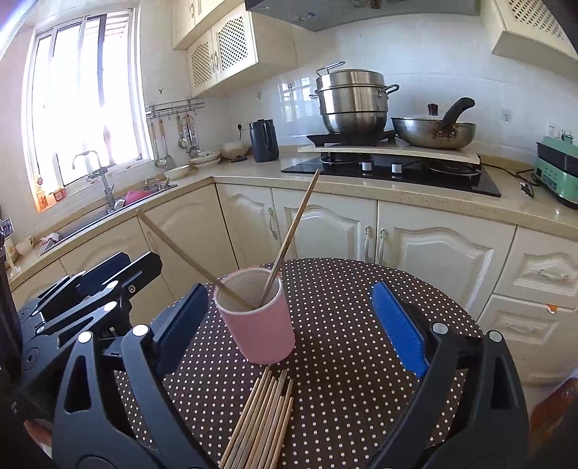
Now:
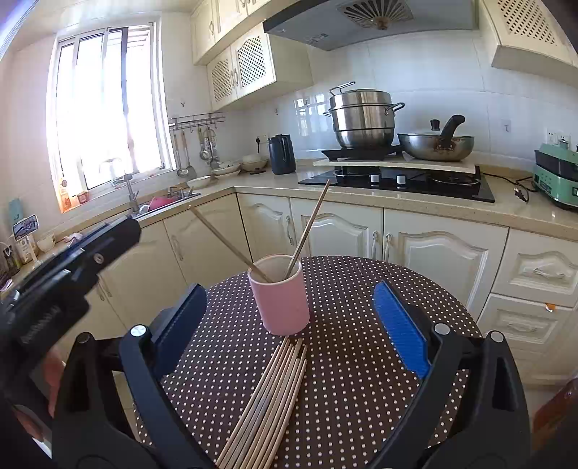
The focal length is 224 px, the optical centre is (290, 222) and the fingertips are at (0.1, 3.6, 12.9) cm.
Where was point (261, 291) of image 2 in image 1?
[234, 321]
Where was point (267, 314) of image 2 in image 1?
[244, 344]
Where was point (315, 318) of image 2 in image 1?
[301, 340]
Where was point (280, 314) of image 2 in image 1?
[259, 344]
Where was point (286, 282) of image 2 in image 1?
[263, 309]
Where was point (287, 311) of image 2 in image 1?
[268, 339]
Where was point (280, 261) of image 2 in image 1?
[255, 276]
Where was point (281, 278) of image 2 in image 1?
[257, 302]
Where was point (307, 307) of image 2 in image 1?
[292, 329]
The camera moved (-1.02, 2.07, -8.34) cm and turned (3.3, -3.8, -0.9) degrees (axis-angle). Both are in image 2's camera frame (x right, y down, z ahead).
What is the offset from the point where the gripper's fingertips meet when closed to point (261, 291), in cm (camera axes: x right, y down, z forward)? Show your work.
Match in image 1: (234, 321)
Lens distortion: too large to triangulate
Depth ≈ 29.8 cm
Right of the camera ≈ -4.0 cm
Down from the camera ≈ 9.6 cm
Offset = (right, down, depth) - fingertips = (-4.0, 9.6, 29.8) - (0.1, 3.6, 12.9) = (-4.1, 6.0, 16.9) cm
Is that point where the fingertips would close? no
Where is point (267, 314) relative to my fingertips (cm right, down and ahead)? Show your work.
Match in image 1: (244, 344)
Lens distortion: too large to triangulate
Depth ≈ 31.8 cm
Right of the camera ≈ -3.5 cm
Down from the camera ≈ 14.0 cm
Offset = (right, down, depth) - fingertips = (-3.5, 14.0, 31.8) - (0.1, 3.6, 12.9) = (-3.6, 10.4, 18.9) cm
Is that point where the fingertips would close? no
